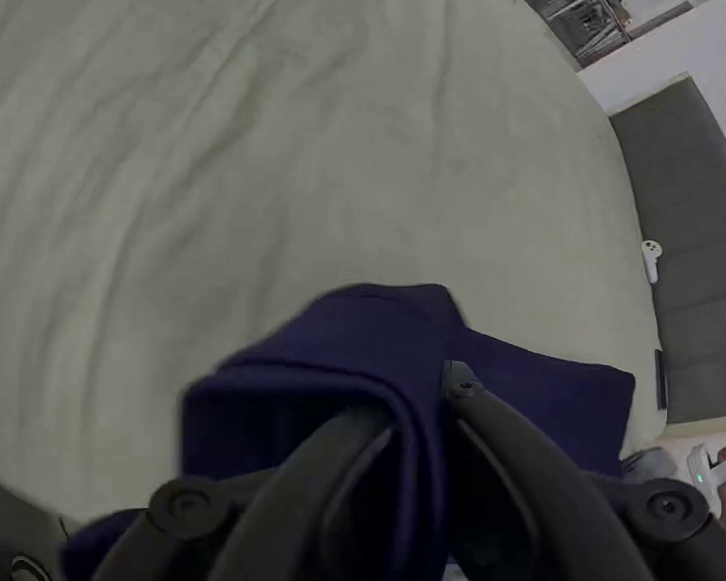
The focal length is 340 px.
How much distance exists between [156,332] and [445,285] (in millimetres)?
232

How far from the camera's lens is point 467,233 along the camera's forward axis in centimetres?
32.6

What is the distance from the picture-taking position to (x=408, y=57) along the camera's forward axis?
1.071ft

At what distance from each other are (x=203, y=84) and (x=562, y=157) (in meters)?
0.580

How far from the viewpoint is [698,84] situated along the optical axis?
63.3 centimetres

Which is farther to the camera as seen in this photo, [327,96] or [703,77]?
[703,77]

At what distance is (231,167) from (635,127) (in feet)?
4.278

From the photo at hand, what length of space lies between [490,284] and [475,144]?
0.566 feet

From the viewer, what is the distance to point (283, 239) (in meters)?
0.231

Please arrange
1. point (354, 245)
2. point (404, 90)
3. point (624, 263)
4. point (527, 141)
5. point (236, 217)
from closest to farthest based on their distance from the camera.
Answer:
point (236, 217), point (354, 245), point (404, 90), point (527, 141), point (624, 263)

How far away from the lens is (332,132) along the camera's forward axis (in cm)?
26.1

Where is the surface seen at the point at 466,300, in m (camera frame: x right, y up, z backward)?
(0.097, -0.011, -0.310)

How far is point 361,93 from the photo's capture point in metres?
0.282

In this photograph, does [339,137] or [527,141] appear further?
[527,141]

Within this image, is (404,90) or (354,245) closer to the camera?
(354,245)

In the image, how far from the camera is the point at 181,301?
0.627 feet

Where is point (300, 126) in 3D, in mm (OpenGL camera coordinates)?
(-54, 126, -246)

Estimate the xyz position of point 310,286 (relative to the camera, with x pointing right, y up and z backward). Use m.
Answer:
(-0.037, 0.002, -0.237)

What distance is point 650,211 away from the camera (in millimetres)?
763

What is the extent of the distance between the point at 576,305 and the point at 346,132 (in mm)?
398

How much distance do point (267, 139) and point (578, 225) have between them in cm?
50.5

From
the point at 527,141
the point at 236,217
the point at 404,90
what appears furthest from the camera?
the point at 527,141

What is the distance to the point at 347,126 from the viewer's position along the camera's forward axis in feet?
0.884
